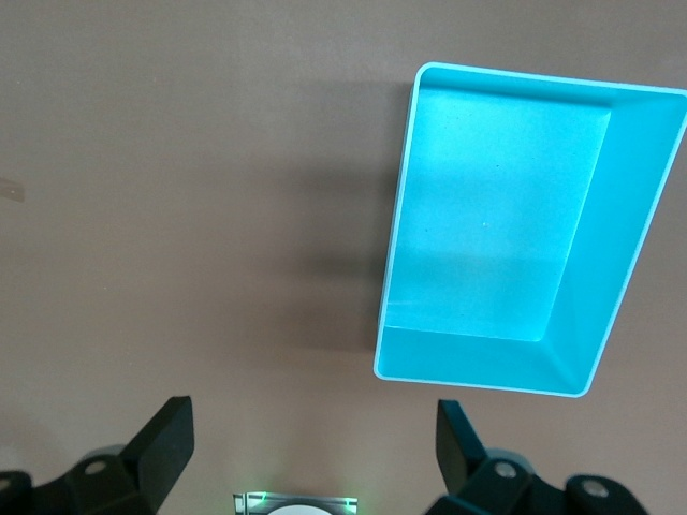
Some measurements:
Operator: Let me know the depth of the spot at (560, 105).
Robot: Relative to the camera, the spot at (560, 105) sits at a depth of 17.6 in.
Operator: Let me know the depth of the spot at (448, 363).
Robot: Relative to the camera, the spot at (448, 363) sits at a depth of 19.2 in.
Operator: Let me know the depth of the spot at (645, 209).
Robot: Relative to the camera, the spot at (645, 209) sits at a depth of 15.3 in.
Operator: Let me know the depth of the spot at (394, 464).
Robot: Relative to the camera, the spot at (394, 464) sits at a depth of 24.6 in.
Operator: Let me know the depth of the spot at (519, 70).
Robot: Relative to the camera, the spot at (519, 70) sits at a depth of 17.3 in.
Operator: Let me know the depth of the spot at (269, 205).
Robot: Relative to the camera, the spot at (269, 205) sits at a depth of 19.5 in.
